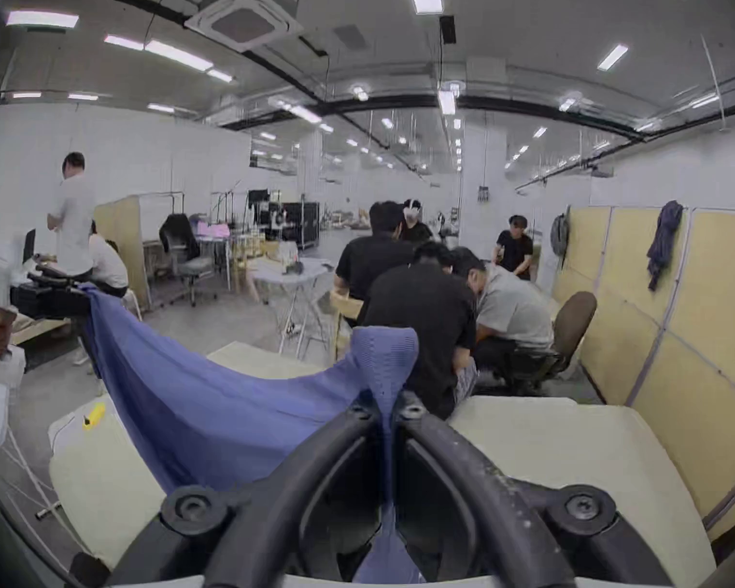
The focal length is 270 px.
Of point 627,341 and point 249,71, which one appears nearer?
point 627,341

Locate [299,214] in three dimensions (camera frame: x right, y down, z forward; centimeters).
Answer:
(-173.2, -197.1, 658.9)

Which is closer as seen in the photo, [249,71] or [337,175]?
[249,71]

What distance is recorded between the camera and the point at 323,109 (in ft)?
18.335

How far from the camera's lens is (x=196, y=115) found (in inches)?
251.26

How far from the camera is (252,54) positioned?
290.5 cm

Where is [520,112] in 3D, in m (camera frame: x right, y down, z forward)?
(3.188, -3.846, 4.325)

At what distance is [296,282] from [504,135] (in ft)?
20.026

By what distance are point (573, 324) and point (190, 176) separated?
245.92 inches

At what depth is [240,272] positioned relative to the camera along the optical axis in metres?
3.432

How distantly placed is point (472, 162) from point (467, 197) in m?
0.847

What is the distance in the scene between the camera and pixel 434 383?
77.1 centimetres

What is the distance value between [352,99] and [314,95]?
3.247ft

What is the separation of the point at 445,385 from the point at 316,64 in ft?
26.601

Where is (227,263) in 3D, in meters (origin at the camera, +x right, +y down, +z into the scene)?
(-1.969, -0.401, 3.534)

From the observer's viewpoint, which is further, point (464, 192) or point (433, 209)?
point (433, 209)

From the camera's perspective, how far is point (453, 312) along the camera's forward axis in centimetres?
85.5

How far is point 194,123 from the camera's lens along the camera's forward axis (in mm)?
4263

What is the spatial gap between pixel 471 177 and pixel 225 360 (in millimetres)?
6177

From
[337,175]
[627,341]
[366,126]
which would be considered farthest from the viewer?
[337,175]

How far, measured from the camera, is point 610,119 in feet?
11.896

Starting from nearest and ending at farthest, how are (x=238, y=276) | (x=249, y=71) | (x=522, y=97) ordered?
(x=238, y=276)
(x=522, y=97)
(x=249, y=71)

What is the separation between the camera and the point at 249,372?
44.00 inches
